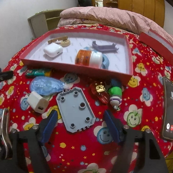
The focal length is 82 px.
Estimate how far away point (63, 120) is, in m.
0.112
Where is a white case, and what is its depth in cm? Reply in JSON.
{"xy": [53, 50], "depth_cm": 18.1}
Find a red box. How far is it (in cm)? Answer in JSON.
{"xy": [75, 70], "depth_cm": 14.4}
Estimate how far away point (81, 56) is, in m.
0.128
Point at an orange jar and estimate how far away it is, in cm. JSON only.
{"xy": [89, 58], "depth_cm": 12.6}
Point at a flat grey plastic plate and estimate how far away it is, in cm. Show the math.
Position in the image: (75, 110)
Edges: (61, 116), (88, 103)
Span in pixels = √((88 - 61)² + (116 - 103)²) = 30 px
Physical span ≈ 4.6 cm
Depth = focal length × physical span / span in pixels = 82 × 4.6 / 30 = 12.6 cm
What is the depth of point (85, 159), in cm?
8.7
